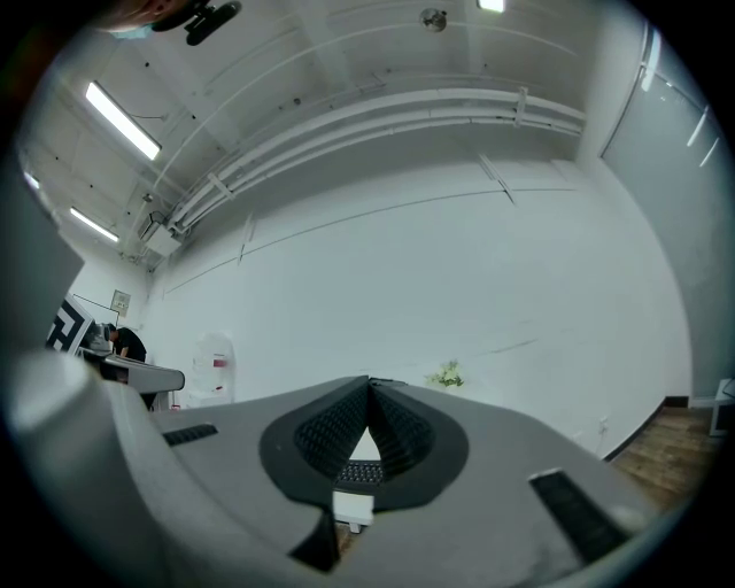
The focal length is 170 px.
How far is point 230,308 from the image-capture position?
1.424 m

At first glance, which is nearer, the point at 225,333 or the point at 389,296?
the point at 389,296

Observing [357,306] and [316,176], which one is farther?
[316,176]

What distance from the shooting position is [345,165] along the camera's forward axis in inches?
68.97

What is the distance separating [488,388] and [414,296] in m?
0.659

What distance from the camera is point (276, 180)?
6.774 feet

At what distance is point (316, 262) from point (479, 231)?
3.995 ft

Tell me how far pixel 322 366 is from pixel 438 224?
1.242m

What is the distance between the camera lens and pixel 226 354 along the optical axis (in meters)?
1.229

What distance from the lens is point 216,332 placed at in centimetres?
138.0

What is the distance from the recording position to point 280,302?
1265mm

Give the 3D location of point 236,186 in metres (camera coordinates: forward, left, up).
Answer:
(1.474, 1.456, 1.170)

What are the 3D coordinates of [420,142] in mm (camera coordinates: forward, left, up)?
(1614, -627, 1746)

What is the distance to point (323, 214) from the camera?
4.903 feet

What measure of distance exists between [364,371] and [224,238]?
8.179 ft

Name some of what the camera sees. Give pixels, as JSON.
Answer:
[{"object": "keyboard", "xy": [364, 472]}]

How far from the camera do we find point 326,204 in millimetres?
1575

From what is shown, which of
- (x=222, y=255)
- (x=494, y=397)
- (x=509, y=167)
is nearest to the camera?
(x=494, y=397)
